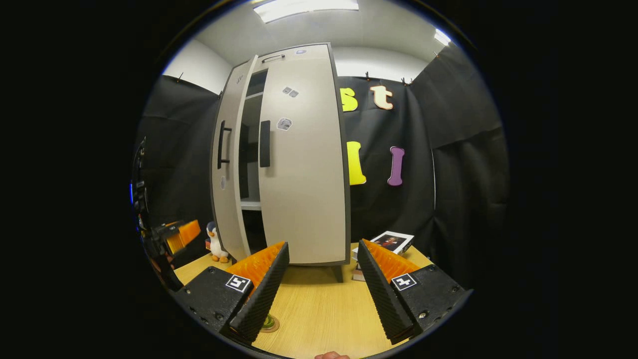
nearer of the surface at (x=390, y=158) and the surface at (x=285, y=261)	The surface at (x=285, y=261)
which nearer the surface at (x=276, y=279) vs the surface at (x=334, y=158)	The surface at (x=276, y=279)
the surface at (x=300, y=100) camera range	35.6 cm
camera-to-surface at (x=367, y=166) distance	84.6 cm
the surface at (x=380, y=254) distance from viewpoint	11.4 cm
